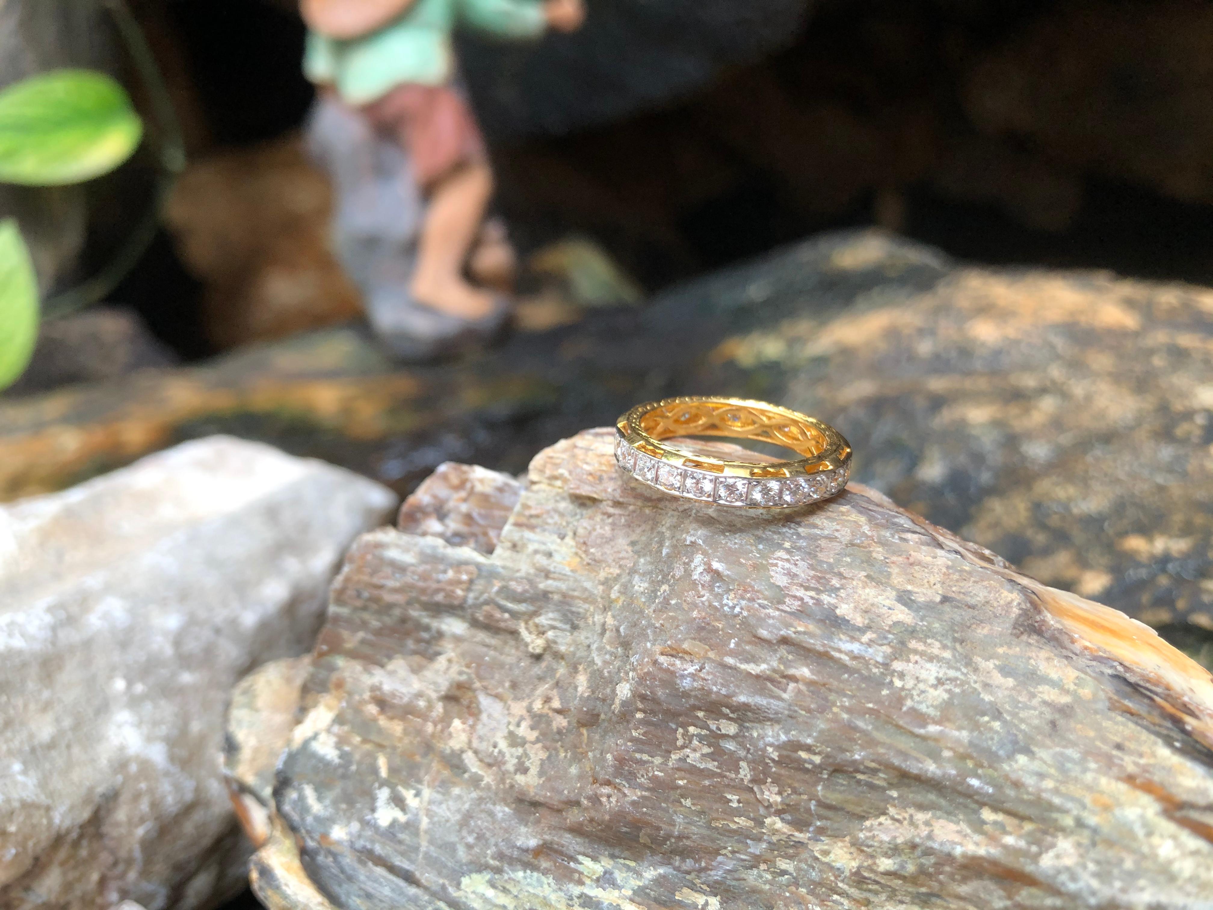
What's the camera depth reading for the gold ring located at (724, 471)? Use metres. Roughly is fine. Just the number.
0.09
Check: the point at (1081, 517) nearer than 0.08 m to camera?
no
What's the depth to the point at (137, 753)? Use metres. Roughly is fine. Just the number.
0.11
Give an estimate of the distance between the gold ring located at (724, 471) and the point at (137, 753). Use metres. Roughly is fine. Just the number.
0.06
